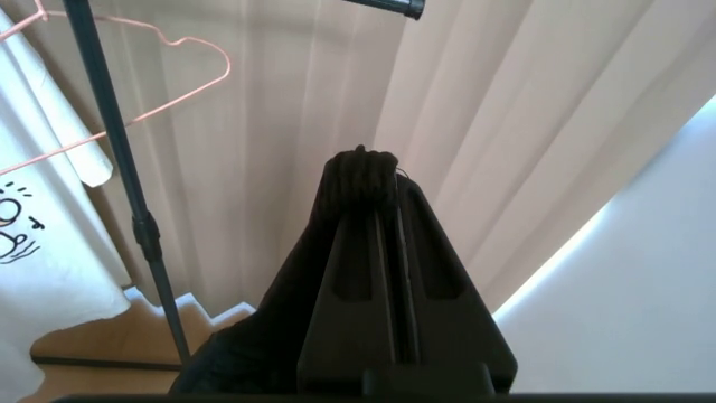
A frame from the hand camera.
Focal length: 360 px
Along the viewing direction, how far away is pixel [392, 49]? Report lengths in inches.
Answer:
It's 22.9 in away.
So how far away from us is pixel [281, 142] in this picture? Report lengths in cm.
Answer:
73.9 cm from the camera.
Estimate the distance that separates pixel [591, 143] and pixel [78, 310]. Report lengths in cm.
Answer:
Just about 112.3 cm.
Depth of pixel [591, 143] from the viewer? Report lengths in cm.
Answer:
I'd say 66.4 cm.
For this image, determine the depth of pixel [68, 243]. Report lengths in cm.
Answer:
70.1 cm or so.
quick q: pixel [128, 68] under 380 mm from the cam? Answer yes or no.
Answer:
no
